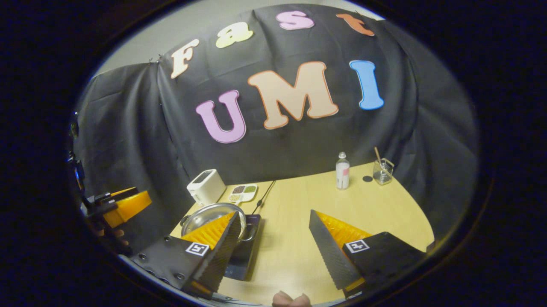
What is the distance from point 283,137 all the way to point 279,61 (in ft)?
1.395

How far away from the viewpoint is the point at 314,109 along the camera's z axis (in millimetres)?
571

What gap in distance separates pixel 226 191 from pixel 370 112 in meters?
0.947

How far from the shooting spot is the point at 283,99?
1.863 feet

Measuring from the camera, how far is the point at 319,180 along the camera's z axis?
0.696 m

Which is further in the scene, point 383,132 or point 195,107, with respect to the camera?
point 195,107

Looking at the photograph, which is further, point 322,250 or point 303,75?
point 303,75

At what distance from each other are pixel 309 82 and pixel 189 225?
0.836m

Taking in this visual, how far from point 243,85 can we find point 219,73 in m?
0.165

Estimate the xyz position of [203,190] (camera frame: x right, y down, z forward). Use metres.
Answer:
(-0.364, 0.195, 0.612)

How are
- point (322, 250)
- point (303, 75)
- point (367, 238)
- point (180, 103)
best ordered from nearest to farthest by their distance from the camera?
point (367, 238), point (322, 250), point (303, 75), point (180, 103)

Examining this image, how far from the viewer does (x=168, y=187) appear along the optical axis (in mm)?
653

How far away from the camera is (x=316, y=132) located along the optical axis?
62.4 centimetres

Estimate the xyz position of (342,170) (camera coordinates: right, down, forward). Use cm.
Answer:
(28.8, 6.7, 52.5)

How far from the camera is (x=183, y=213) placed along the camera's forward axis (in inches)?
27.56

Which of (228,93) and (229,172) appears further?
(229,172)

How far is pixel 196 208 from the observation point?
26.09 inches

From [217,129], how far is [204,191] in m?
0.376

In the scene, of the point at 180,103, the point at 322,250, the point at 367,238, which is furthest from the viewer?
the point at 180,103

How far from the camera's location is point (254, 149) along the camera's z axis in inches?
27.97

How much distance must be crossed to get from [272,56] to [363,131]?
0.614 m

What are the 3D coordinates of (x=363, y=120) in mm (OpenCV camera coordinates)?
(441, -202, 554)

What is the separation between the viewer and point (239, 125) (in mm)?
652
